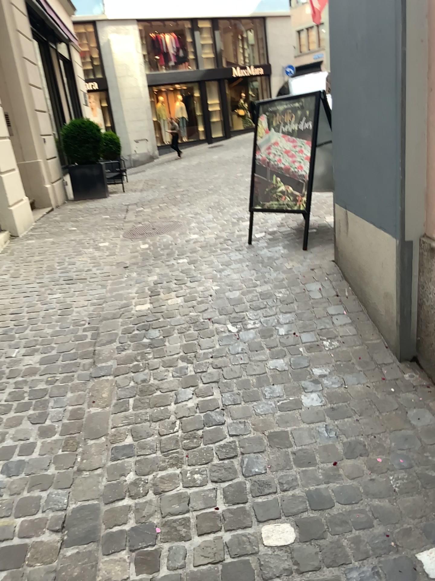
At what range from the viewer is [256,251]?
12.3 feet

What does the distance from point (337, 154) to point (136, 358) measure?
5.47 feet

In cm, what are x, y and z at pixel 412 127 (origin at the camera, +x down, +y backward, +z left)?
(-63, -193, -79)

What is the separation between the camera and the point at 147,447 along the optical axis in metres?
2.00

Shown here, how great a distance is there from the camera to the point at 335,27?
8.37 ft

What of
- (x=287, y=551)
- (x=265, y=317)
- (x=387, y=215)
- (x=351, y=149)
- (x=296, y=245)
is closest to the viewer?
(x=287, y=551)

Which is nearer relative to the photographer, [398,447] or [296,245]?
[398,447]

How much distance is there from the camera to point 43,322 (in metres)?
3.15

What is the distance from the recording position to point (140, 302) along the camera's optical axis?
3262 millimetres

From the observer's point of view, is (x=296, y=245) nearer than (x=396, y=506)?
No

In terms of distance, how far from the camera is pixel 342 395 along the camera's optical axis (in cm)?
212

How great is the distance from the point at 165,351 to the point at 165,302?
61 centimetres

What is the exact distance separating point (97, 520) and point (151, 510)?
195 mm

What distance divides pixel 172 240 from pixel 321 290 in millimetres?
1881

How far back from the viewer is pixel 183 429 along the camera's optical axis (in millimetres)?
2070

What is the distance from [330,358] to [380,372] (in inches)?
9.8

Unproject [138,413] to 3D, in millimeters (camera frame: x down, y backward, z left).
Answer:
(591, -2211, 360)

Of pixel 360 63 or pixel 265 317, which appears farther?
pixel 265 317

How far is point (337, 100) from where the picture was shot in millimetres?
2701

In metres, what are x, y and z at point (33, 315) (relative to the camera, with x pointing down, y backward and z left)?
(0.21, -3.27, 1.24)

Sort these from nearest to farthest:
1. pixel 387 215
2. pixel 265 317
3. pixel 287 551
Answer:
pixel 287 551 → pixel 387 215 → pixel 265 317

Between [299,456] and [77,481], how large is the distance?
0.87 m

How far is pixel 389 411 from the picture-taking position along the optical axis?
6.56ft
